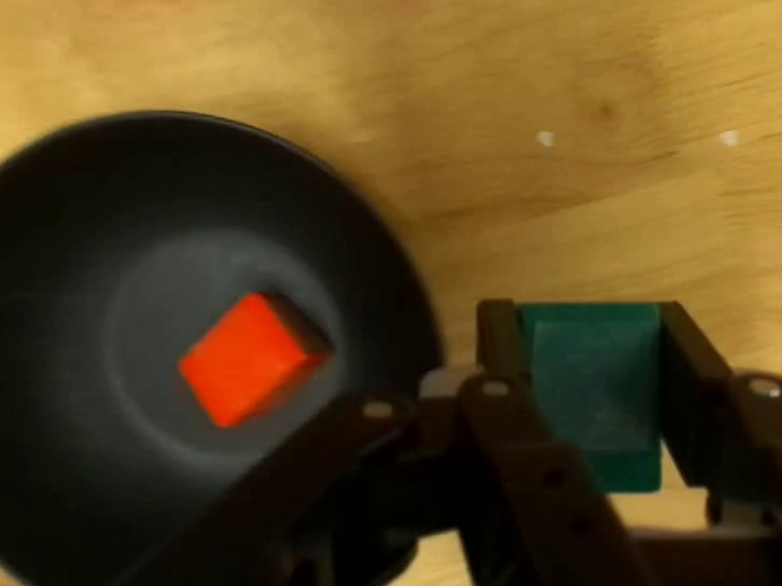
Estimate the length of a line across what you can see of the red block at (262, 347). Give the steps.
Real span ≈ 4.7 cm
Endpoints: (200, 404), (300, 315)
Span in the image = sqrt((300 - 200)^2 + (404 - 315)^2) = 134 px
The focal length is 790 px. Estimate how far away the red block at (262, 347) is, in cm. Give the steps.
Depth = focal length * real span / span in the image = 790 * 4.7 / 134 = 27.7 cm
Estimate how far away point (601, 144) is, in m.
0.309
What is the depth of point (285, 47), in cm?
30.0
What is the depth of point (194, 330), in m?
0.309
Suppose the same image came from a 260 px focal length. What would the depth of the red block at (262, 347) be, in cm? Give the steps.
Depth = focal length * real span / span in the image = 260 * 4.7 / 134 = 9.1 cm
